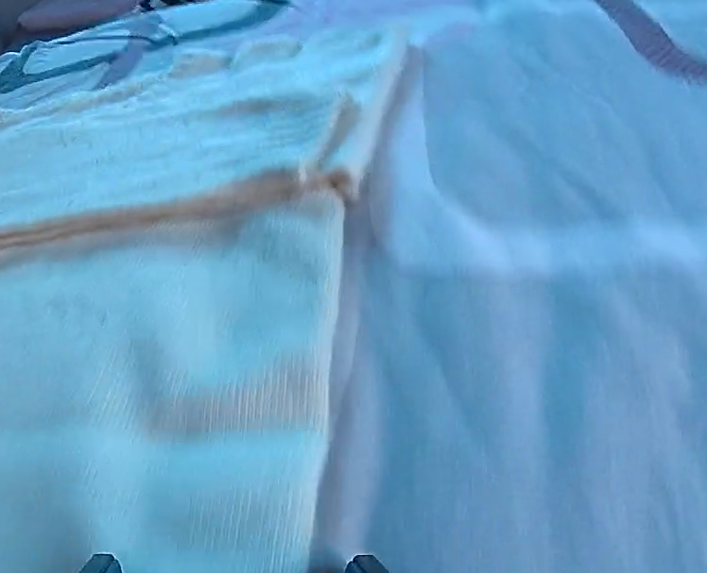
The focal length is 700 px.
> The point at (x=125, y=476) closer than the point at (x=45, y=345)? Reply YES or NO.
YES
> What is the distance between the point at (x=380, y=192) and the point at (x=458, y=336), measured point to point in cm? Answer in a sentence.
The actual distance between the point at (x=380, y=192) and the point at (x=458, y=336) is close to 8.1 cm.
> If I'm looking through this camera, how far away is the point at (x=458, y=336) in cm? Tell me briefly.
The camera depth at the point at (x=458, y=336) is 20.3 cm.
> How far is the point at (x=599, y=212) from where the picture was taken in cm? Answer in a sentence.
The estimated depth of the point at (x=599, y=212) from the camera is 23.9 cm.
